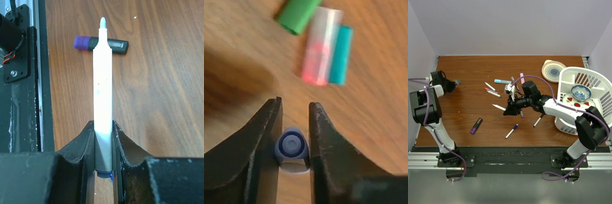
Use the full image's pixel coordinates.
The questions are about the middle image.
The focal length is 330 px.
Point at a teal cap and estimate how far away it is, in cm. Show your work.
Pixel: (340, 55)
Edge pixels: (336, 83), (346, 25)
Span in pixels = sqrt((346 - 336)^2 + (83 - 25)^2) = 59 px
Physical span ≈ 3.1 cm
Distance from the camera = focal length * physical span / span in pixels = 330 * 3.1 / 59 = 17.3 cm
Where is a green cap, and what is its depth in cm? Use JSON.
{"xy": [303, 2], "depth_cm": 14.8}
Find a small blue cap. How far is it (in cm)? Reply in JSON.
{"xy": [291, 146], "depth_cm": 12.1}
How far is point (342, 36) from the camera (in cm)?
16.8
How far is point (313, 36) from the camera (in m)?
0.161
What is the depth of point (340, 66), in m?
0.170
